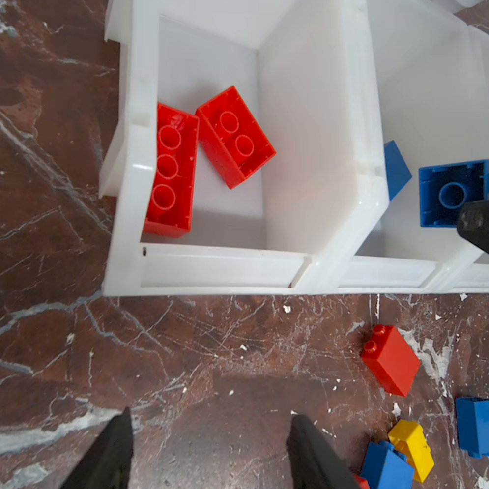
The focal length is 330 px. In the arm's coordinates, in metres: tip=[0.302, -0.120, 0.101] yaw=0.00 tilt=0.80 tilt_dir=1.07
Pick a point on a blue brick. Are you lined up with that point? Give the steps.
Blue brick: at (456, 184)
Where the gripper would land if lowered vertically: (129, 384)
Error right in the picture ≈ 0.150 m
Error up in the picture ≈ 0.097 m
Picture right, in the arm's axes = (cos(yaw), sin(yaw)) = (cos(0.00), sin(0.00)) = (1.000, 0.000)
Picture up, in the arm's axes = (-sin(yaw), cos(yaw)) = (0.000, 1.000)
Move = error right · picture right + error up · picture up = 0.150 · (1.000, 0.000) + 0.097 · (0.000, 1.000) = (0.150, 0.097) m
New position = tip + move = (0.302, -0.120) + (0.150, 0.097) = (0.452, -0.023) m
Distance to move = √(0.150² + 0.097²) = 0.179 m
Lined up (within 0.02 m)? 0.179 ≥ 0.02, so no
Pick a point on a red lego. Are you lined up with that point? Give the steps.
Red lego: at (236, 145)
Where the gripper would land if lowered vertically: (129, 384)
Error right in the picture ≈ 0.056 m
Error up in the picture ≈ 0.131 m
Picture right, in the arm's axes = (cos(yaw), sin(yaw)) = (cos(0.00), sin(0.00)) = (1.000, 0.000)
Picture up, in the arm's axes = (-sin(yaw), cos(yaw)) = (0.000, 1.000)
Move = error right · picture right + error up · picture up = 0.056 · (1.000, 0.000) + 0.131 · (0.000, 1.000) = (0.056, 0.131) m
New position = tip + move = (0.302, -0.120) + (0.056, 0.131) = (0.358, 0.011) m
Distance to move = √(0.056² + 0.131²) = 0.142 m
Lined up (within 0.02 m)? 0.142 ≥ 0.02, so no
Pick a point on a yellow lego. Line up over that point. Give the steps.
Yellow lego: at (407, 438)
Where the gripper would land if lowered vertically: (129, 384)
Error right in the picture ≈ 0.202 m
Error up in the picture ≈ -0.048 m
Picture right, in the arm's axes = (cos(yaw), sin(yaw)) = (cos(0.00), sin(0.00)) = (1.000, 0.000)
Picture up, in the arm's axes = (-sin(yaw), cos(yaw)) = (0.000, 1.000)
Move = error right · picture right + error up · picture up = 0.202 · (1.000, 0.000) + (-0.048) · (0.000, 1.000) = (0.202, -0.048) m
New position = tip + move = (0.302, -0.120) + (0.202, -0.048) = (0.504, -0.168) m
Distance to move = √(0.202² + (-0.048)²) = 0.208 m
Already lined up (within 0.02 m)? 0.208 ≥ 0.02, so no
